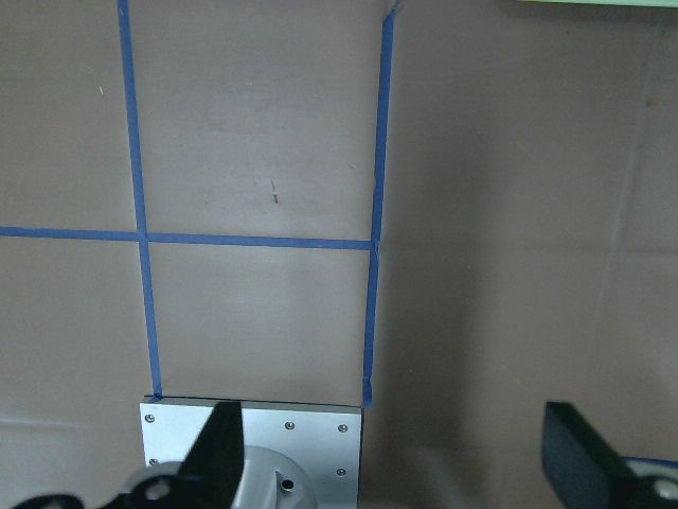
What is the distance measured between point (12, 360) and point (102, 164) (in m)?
0.257

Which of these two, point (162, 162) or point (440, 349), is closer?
point (162, 162)

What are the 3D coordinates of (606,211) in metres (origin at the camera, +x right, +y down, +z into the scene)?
(0.252, -0.041, 0.482)

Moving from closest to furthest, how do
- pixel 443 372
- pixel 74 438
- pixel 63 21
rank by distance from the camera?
1. pixel 63 21
2. pixel 443 372
3. pixel 74 438

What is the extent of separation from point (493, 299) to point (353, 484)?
0.873ft

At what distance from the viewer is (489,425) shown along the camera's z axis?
1.816 ft

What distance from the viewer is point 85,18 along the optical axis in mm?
447

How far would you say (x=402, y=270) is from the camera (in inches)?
19.95

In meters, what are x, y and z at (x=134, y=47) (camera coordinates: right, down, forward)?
(-0.196, -0.190, 0.453)

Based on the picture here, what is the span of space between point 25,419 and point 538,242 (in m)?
0.609

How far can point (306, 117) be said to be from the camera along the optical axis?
46.6 cm

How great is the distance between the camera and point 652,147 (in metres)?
0.463

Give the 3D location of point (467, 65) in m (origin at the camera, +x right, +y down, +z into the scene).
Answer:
(0.109, -0.171, 0.448)

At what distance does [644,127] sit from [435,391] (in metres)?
0.334

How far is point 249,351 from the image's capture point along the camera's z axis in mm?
540

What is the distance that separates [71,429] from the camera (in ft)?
1.897

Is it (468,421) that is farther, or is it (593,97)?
(468,421)

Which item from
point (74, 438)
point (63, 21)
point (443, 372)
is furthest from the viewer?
point (74, 438)

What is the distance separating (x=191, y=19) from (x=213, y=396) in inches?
15.25

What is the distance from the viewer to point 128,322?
21.12 inches

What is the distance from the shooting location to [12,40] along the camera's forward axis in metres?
0.455

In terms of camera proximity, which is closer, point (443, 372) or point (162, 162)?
point (162, 162)

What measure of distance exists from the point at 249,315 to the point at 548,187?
1.079 feet
